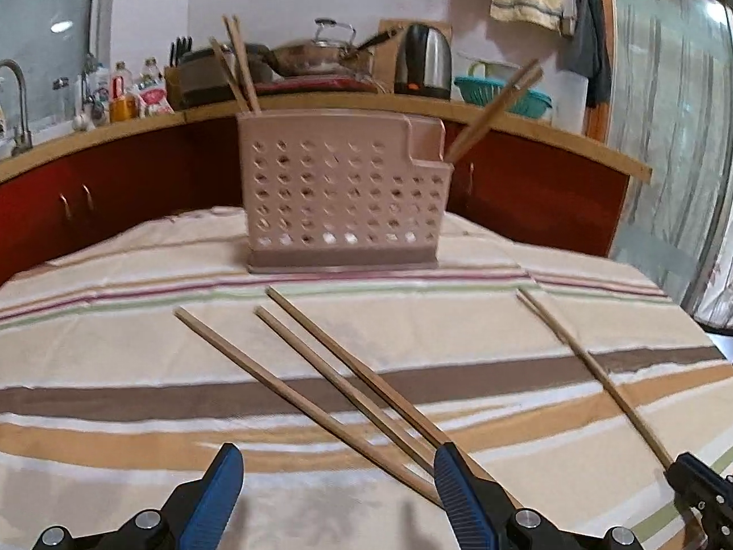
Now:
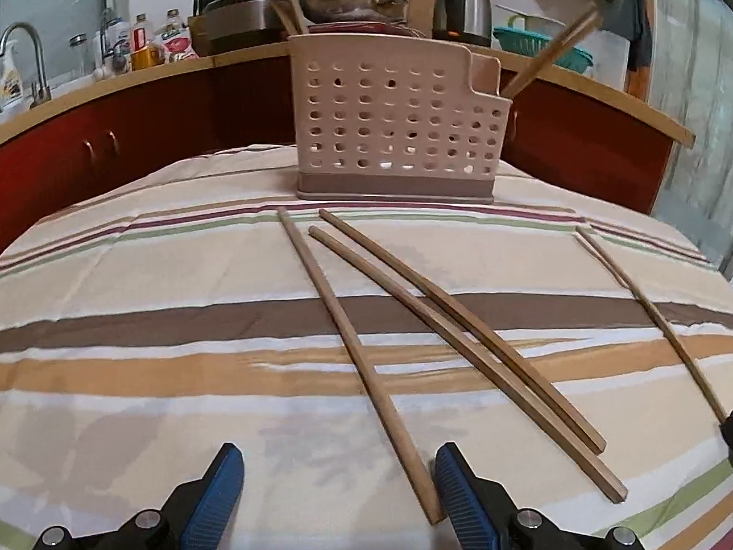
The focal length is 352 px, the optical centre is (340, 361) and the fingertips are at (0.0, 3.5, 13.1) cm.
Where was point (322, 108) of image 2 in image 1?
[267, 187]
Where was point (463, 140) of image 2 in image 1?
[403, 210]
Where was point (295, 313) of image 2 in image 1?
[237, 395]
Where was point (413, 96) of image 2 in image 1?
[353, 170]
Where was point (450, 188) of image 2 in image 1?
[393, 257]
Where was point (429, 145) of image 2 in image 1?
[370, 218]
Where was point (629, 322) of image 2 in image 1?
[565, 380]
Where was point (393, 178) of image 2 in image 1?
[337, 252]
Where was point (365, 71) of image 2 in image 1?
[307, 149]
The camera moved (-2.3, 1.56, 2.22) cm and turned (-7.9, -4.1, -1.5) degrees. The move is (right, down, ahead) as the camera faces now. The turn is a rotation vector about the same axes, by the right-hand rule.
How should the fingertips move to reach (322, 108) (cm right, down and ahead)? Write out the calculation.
Match in image 1: (267, 187)
Lens distortion: too large to triangulate
Depth ~ 22.0 cm
Right of the camera ~ -1.4 cm
Down from the camera ~ -19.5 cm
From the fingertips = (right, down, depth) - fingertips = (-1.4, -19.5, 22.0) - (0.0, 3.5, 13.1) = (-1.4, -23.0, 8.9) cm
Between the fingers? no
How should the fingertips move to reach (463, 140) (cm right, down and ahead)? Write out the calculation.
Match in image 1: (403, 210)
Lens distortion: too large to triangulate
Depth ~ 23.9 cm
Right of the camera ~ 10.3 cm
Down from the camera ~ -18.5 cm
From the fingertips = (right, down, depth) - fingertips = (10.3, -18.5, 23.9) - (0.0, 3.5, 13.1) = (10.3, -22.0, 10.8) cm
Between the fingers? no
